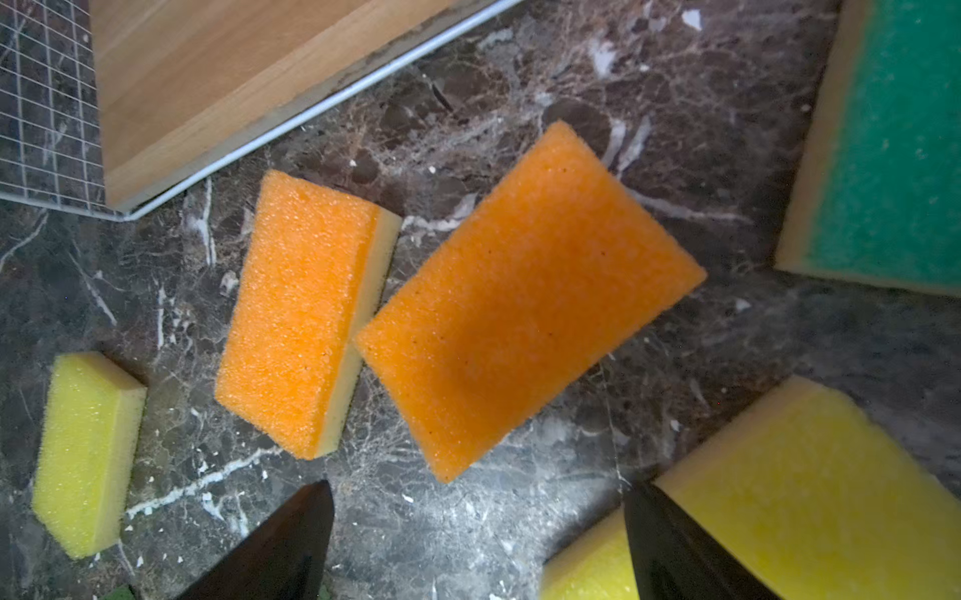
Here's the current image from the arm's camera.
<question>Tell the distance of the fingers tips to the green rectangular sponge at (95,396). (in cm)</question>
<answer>27.5 cm</answer>
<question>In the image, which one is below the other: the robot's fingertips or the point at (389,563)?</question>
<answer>the point at (389,563)</answer>
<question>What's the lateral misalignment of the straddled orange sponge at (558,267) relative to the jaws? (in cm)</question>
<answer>right 3.0 cm</answer>
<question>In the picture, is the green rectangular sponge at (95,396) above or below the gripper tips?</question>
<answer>above</answer>
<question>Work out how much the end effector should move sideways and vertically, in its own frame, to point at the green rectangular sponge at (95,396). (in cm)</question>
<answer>left 24.5 cm, down 5.7 cm</answer>
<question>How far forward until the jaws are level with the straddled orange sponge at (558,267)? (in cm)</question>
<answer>5.0 cm</answer>
